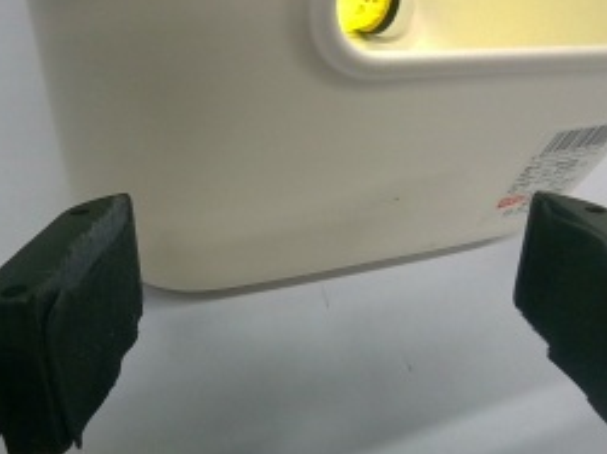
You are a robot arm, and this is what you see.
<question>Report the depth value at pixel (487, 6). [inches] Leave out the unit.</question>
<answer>9</answer>
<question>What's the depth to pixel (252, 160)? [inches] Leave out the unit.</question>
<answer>4</answer>
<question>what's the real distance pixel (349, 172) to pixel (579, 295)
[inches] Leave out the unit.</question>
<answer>2</answer>
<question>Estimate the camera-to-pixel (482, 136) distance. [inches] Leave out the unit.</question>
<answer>5</answer>
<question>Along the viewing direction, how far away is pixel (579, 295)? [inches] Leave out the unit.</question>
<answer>4</answer>
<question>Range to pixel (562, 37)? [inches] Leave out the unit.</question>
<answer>8</answer>
